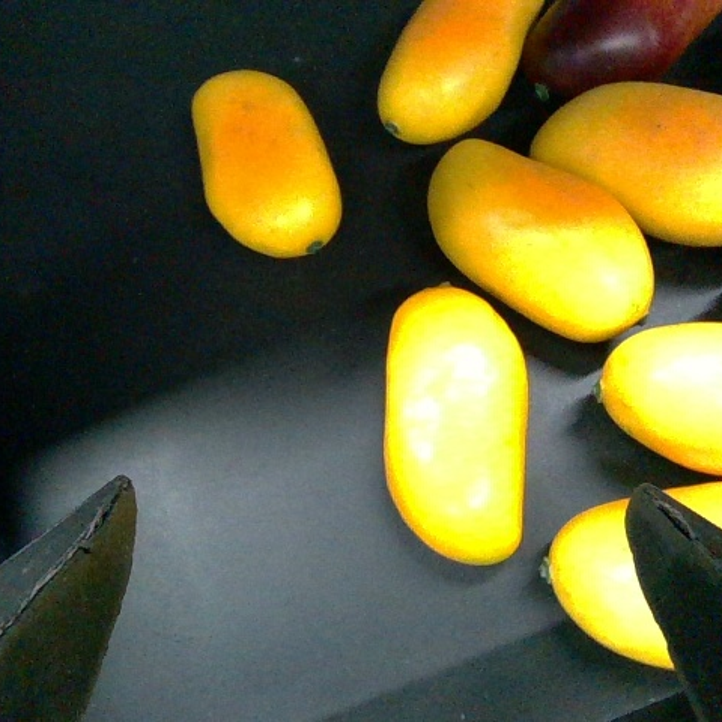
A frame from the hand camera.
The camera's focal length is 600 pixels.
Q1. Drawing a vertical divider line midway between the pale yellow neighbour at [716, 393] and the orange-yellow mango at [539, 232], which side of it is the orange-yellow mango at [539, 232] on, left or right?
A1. Left

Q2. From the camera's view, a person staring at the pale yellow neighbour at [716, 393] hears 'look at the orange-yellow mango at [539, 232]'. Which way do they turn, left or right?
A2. Left

